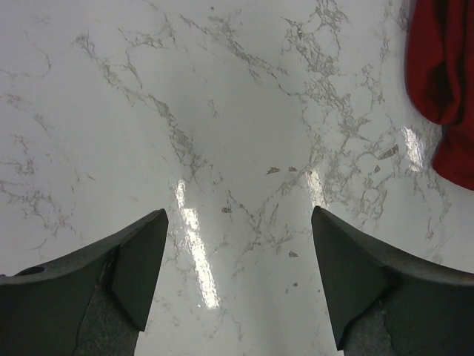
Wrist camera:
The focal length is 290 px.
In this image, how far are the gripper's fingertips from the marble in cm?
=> 16 centimeters
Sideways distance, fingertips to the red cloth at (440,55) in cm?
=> Right 20 centimeters
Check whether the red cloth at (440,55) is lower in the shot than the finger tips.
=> No
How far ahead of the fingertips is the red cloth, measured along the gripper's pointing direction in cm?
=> 19 centimeters
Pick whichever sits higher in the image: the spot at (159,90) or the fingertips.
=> The spot at (159,90)
